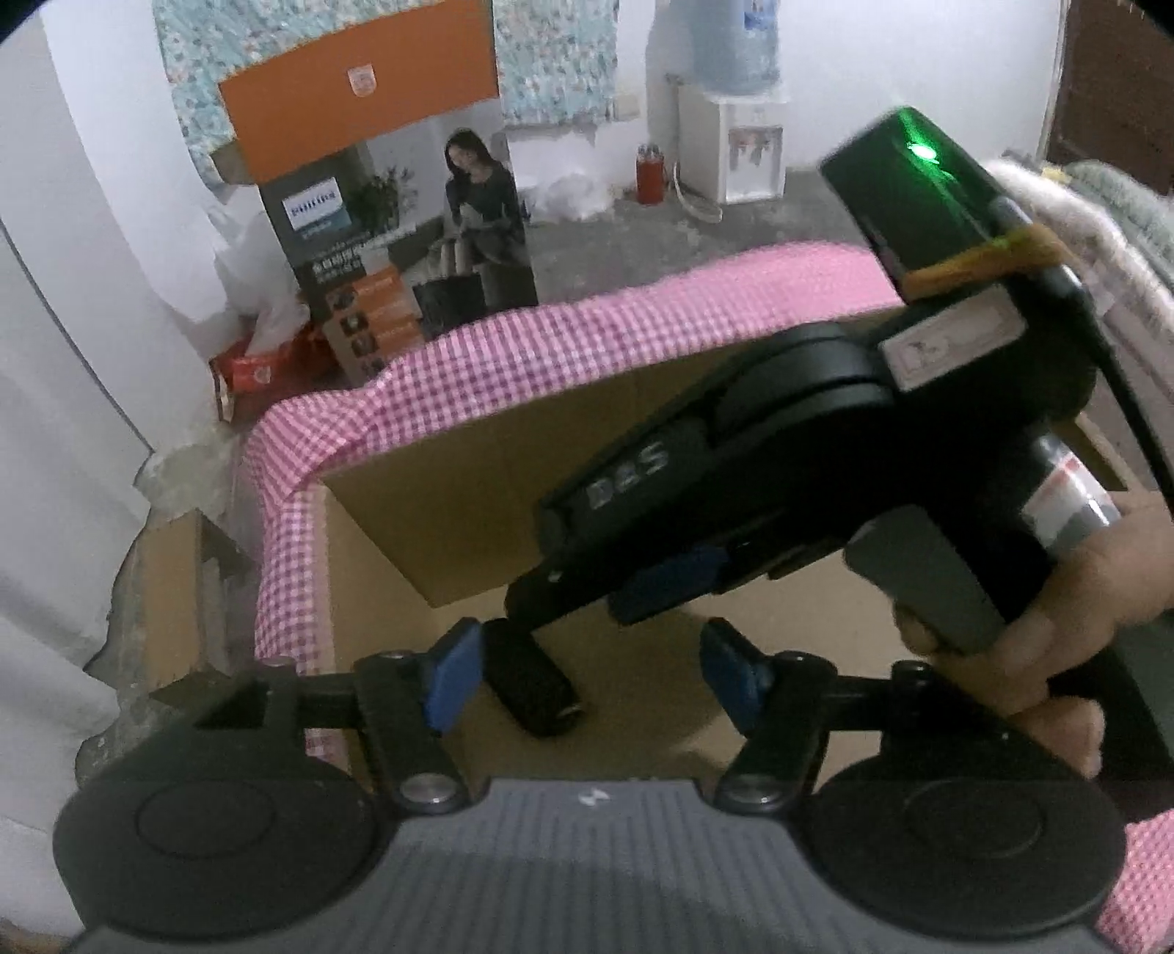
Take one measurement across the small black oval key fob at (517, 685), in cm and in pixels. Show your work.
Physical size ≈ 3.0 cm
Edge pixels: (499, 701), (551, 658)
Size in pixels = √((551 - 499)² + (701 - 658)²) = 67 px
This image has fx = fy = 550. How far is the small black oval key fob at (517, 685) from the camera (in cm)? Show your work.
Depth = focal length × physical size / size in pixels = 550 × 3.0 / 67 = 24.6 cm
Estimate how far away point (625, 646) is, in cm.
24.7
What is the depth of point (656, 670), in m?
0.24
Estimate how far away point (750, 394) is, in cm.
10.4
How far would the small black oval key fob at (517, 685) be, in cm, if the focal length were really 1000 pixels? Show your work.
Depth = focal length × physical size / size in pixels = 1000 × 3.0 / 67 = 44.8 cm
